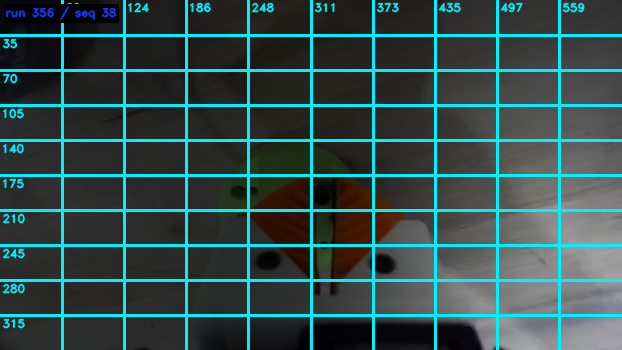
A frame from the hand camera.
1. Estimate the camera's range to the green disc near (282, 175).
21.6 cm
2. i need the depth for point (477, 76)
19.3 cm
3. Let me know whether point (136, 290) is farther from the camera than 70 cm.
no
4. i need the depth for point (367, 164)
22.0 cm
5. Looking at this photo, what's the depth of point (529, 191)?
22.2 cm
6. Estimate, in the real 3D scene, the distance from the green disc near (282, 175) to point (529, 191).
15.4 cm
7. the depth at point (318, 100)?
20.4 cm
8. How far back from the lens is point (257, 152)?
21.1 cm
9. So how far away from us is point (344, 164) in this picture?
21.0 cm
